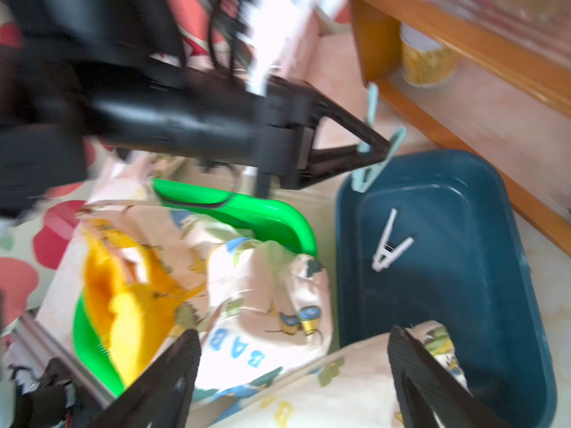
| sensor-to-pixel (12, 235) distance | 60.4 cm |
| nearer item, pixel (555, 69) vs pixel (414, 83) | pixel (555, 69) |
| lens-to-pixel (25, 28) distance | 10.8 cm |
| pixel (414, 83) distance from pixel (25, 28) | 39.2 cm |
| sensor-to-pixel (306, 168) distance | 16.6 cm |
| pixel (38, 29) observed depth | 10.9 cm |
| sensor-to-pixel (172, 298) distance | 27.4 cm |
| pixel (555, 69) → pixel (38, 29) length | 29.7 cm |
